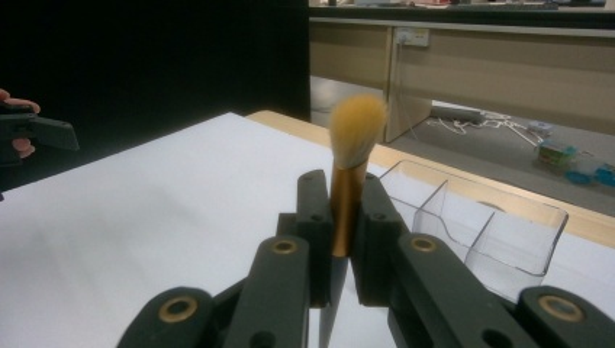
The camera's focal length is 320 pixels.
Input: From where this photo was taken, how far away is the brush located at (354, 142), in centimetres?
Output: 7.9 centimetres
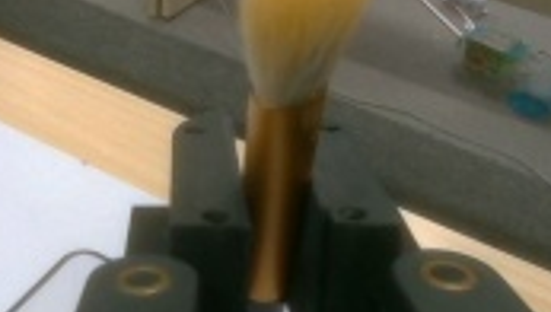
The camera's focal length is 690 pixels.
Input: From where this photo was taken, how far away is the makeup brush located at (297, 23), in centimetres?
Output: 7.7 centimetres
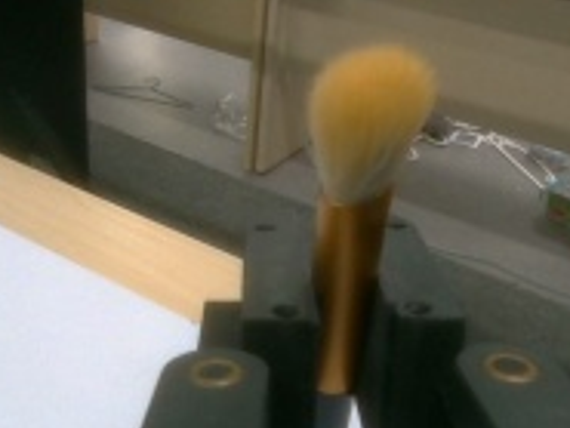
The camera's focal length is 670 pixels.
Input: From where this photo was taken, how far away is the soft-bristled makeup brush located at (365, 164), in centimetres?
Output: 8.0 centimetres
